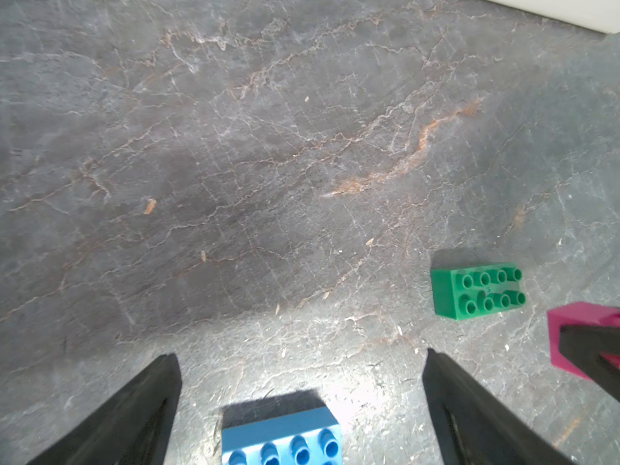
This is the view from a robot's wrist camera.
From end to end, how long is the long green brick at <478, 291>? Measure in centimetres. Format: JSON
Answer:
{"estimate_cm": 6.7}
